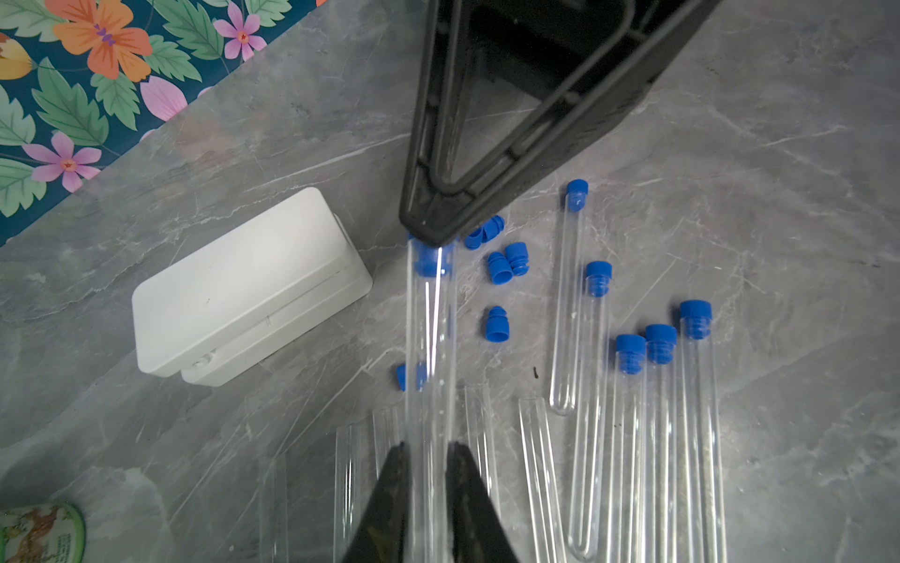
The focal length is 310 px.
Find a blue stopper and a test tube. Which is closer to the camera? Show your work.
Blue stopper: pixel (498, 323), depth ≈ 20.4 cm
Test tube: pixel (570, 272), depth ≈ 22.5 cm
Depths: 20.4 < 22.5
Answer: blue stopper
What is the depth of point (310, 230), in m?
0.20
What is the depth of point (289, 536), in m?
0.19
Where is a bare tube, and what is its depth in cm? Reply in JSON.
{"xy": [532, 411], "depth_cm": 19.3}
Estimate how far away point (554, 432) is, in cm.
18.8
